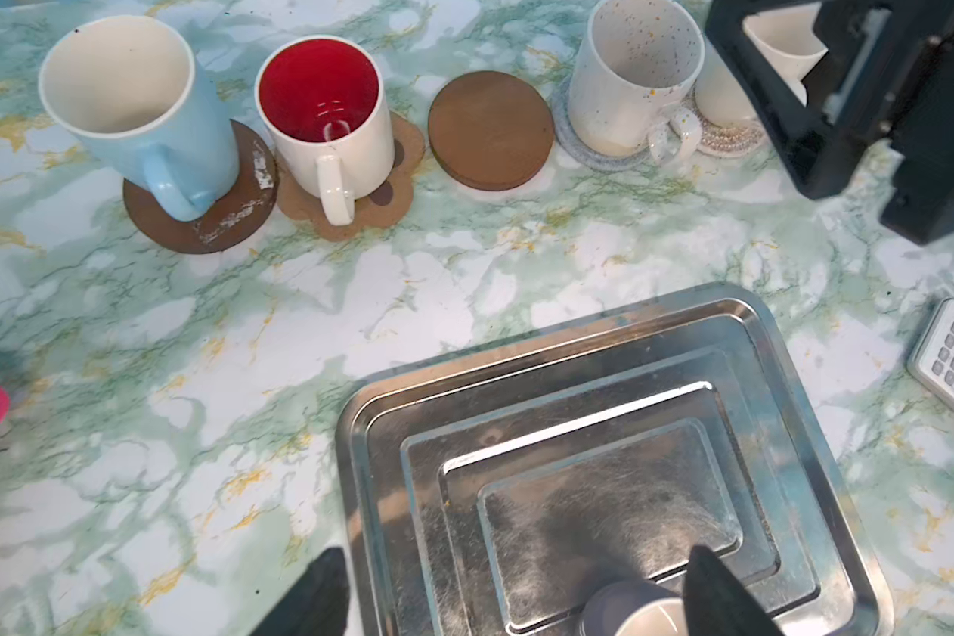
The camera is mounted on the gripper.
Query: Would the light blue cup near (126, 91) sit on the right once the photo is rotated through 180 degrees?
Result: yes
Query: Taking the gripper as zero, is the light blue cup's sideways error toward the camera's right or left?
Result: left
